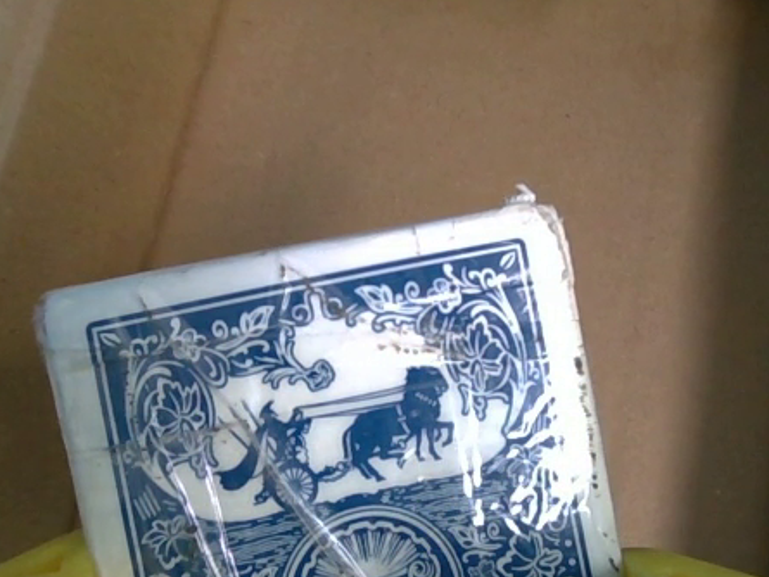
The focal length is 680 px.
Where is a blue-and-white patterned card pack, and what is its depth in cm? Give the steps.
Location: (334, 453)
Edge pixels: (98, 567), (604, 466)
Size in the image = √((604 - 98)² + (567 - 466)²) = 516 px
True size ≈ 6.3 cm
Depth = focal length · true size / size in the image = 680 · 6.3 / 516 = 8.3 cm
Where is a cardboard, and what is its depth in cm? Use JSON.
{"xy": [673, 87], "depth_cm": 17.5}
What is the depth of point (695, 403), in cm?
15.8
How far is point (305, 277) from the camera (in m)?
0.079
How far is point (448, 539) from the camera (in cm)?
7.9
